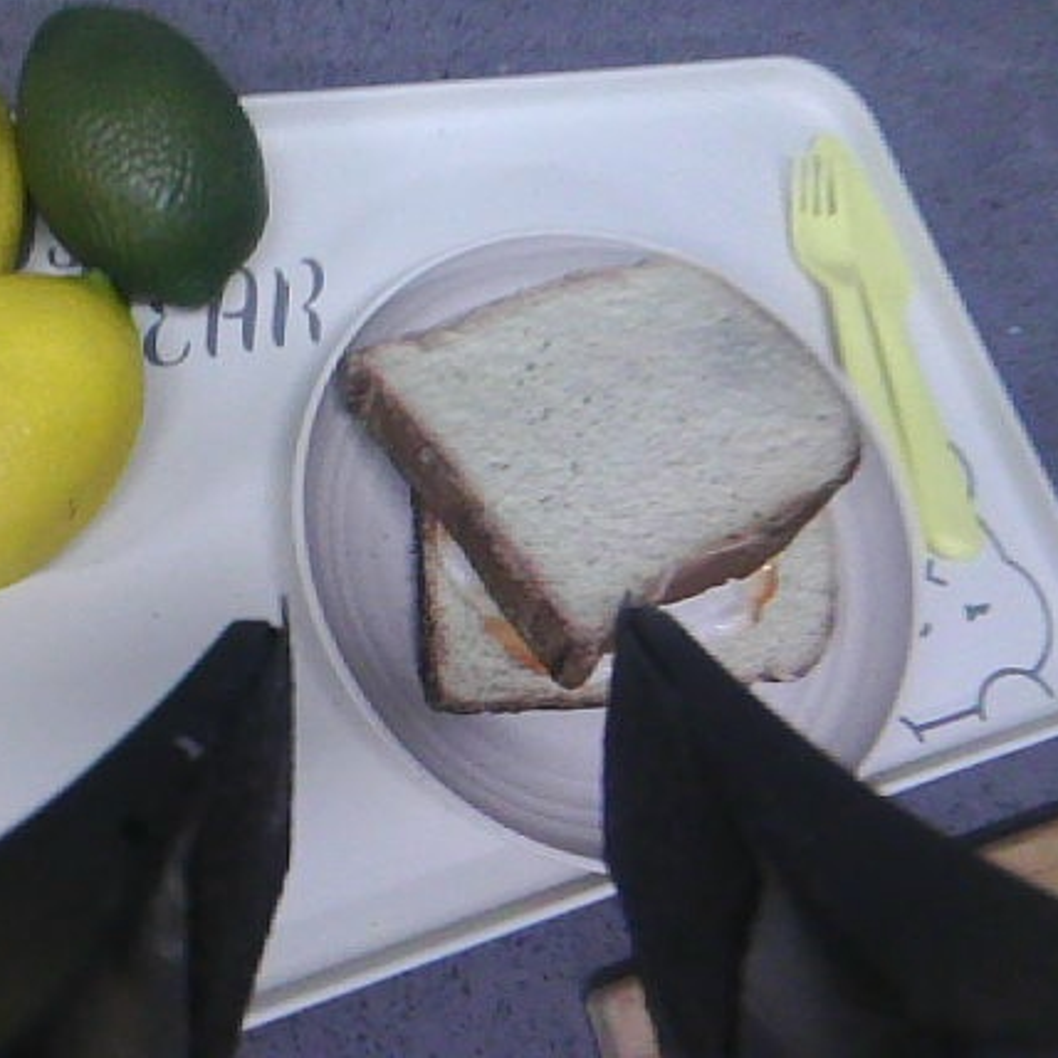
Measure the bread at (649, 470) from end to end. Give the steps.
Physical span ~ 10.5 cm
Endpoints: (518, 294), (729, 578)
Span in pixels = sqrt((729 - 518)**2 + (578 - 294)**2) = 354 px
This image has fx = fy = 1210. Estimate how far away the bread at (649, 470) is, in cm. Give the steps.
Depth = focal length * physical span / span in pixels = 1210 * 10.5 / 354 = 35.9 cm
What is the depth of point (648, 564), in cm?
31.6
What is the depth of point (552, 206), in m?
0.428
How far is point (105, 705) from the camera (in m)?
0.317
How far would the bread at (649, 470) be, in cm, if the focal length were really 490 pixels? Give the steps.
Depth = focal length * physical span / span in pixels = 490 * 10.5 / 354 = 14.5 cm
